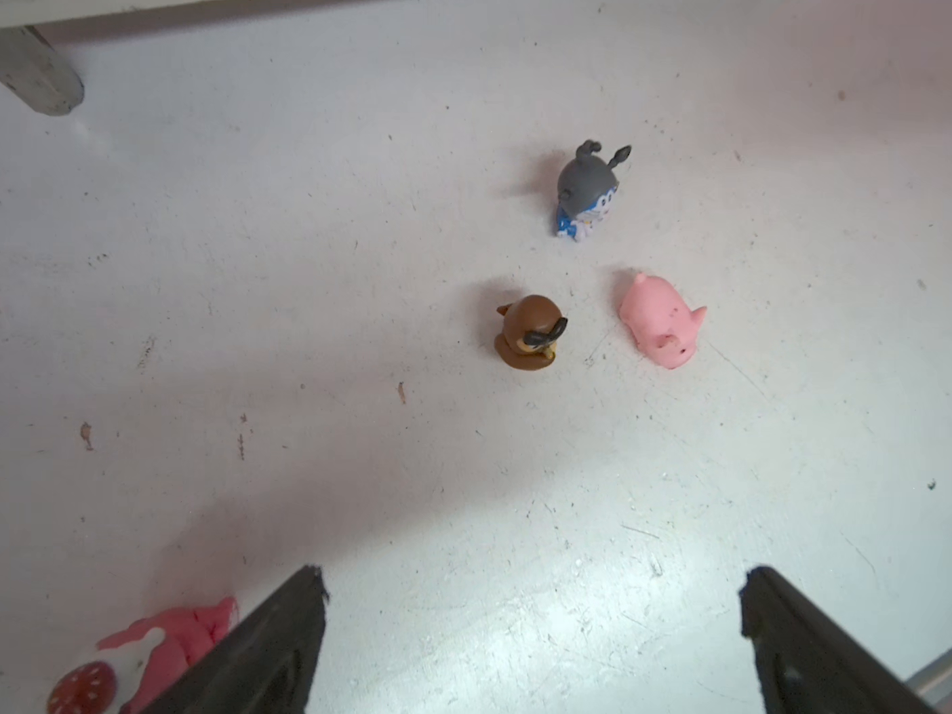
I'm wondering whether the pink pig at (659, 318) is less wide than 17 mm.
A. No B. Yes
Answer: A.
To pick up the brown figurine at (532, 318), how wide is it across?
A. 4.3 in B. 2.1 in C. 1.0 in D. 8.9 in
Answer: C.
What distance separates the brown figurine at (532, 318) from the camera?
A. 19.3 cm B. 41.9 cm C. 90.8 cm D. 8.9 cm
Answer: A.
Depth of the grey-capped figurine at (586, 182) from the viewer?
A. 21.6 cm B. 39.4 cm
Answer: A.
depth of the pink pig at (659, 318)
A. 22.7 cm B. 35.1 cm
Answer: A.
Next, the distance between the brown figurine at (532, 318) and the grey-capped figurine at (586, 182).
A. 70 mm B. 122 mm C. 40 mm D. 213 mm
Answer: A.
